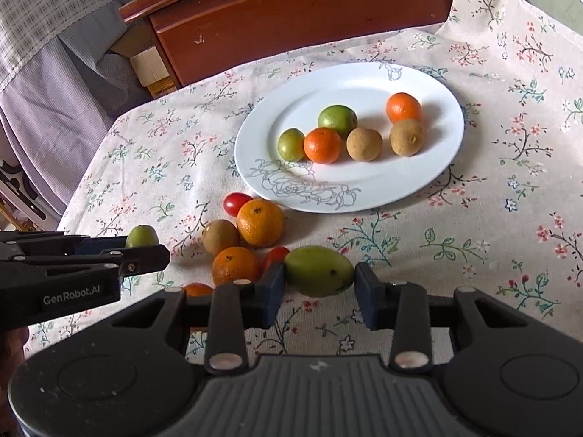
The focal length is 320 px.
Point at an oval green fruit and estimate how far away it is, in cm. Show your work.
Location: (317, 270)
Endpoints: (319, 246), (319, 297)
Size in the image = 297 - 246 = 51 px
True size ~ 2.4 cm
Distance = focal length * true size / size in the image = 320 * 2.4 / 51 = 15.1 cm
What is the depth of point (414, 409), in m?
0.04
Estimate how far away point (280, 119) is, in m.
0.31
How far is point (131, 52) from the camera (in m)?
0.52
